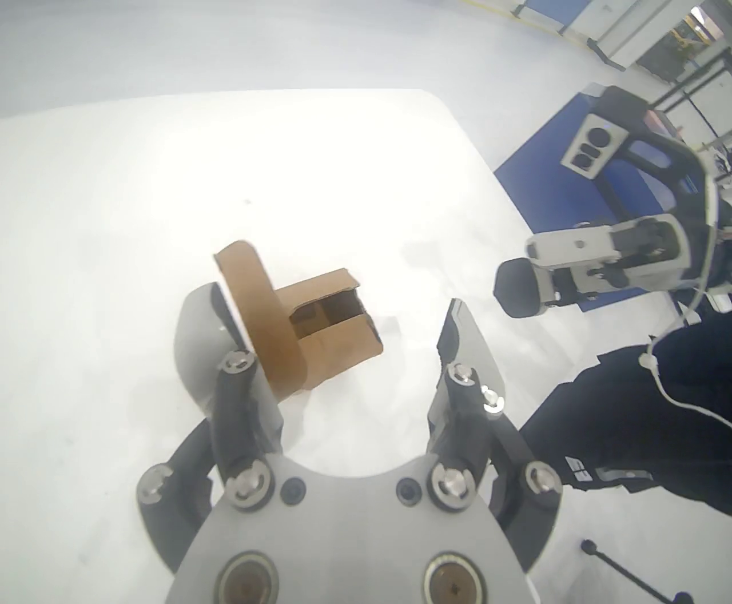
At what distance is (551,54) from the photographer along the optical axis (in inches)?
123.08

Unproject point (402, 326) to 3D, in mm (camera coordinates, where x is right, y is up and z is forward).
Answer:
(60, -31, 346)

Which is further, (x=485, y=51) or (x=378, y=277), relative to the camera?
(x=485, y=51)

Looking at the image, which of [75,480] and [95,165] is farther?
[95,165]

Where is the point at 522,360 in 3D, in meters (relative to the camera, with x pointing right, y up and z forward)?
(0.249, -0.087, 0.401)

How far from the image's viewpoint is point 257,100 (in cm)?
38.3

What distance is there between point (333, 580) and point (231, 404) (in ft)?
0.161

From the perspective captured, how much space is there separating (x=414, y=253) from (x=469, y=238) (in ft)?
0.395

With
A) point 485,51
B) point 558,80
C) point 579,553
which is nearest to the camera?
point 579,553

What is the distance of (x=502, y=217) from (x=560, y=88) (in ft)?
12.382

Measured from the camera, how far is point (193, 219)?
0.978ft

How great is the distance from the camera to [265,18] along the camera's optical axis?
152.6 cm

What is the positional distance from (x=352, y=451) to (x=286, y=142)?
15.84 inches

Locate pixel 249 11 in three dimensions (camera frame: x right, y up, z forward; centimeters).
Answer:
(-63.9, 173.8, 150.3)

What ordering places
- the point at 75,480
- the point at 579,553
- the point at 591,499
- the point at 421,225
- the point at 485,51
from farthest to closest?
the point at 485,51, the point at 591,499, the point at 579,553, the point at 421,225, the point at 75,480

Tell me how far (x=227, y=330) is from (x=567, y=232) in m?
0.192

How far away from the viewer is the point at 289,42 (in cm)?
152.2

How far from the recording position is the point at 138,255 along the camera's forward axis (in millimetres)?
266

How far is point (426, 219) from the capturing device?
427 mm

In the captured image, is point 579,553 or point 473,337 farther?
point 579,553

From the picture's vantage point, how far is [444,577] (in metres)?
0.046

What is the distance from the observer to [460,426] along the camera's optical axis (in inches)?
2.96

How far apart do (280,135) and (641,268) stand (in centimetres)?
41.9
